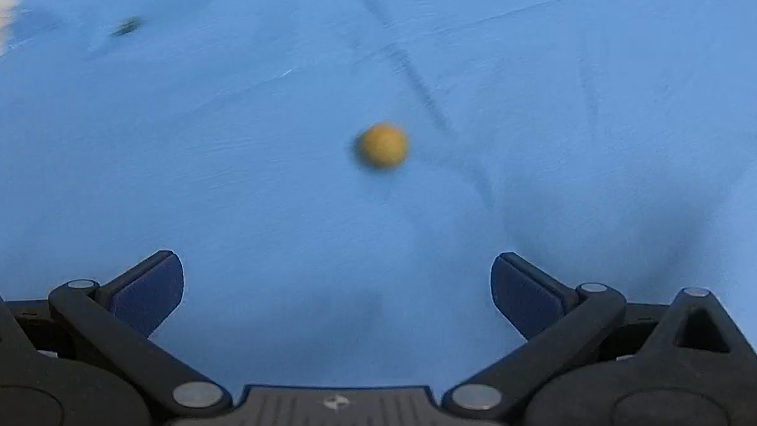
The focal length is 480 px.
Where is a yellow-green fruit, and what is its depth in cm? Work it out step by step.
Position in the image: (382, 145)
Opposite edges: (358, 145), (408, 145)
Apparent size = 408 − 358 = 50 px
Physical size ≈ 2.8 cm
Depth = focal length × physical size ÷ apparent size = 480 × 2.8 ÷ 50 = 26.9 cm
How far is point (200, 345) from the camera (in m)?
0.210
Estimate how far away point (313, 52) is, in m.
0.309
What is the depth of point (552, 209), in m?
0.257
